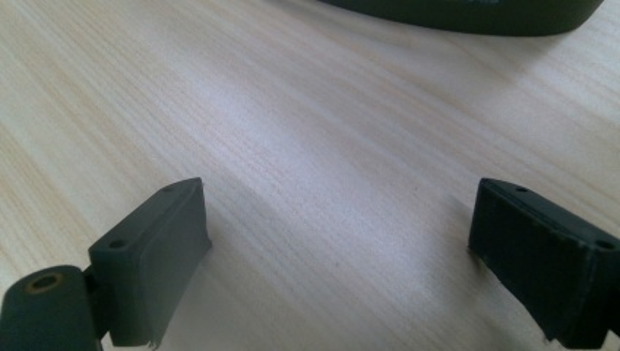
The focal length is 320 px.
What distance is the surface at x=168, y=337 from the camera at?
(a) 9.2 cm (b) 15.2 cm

a

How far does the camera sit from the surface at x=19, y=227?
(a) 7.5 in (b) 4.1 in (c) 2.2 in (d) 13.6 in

b

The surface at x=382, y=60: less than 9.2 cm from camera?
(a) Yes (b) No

b

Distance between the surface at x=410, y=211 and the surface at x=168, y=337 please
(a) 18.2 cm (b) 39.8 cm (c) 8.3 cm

c

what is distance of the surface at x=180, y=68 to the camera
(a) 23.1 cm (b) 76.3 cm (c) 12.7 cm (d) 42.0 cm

c

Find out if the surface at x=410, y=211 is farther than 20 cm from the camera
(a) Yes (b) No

b

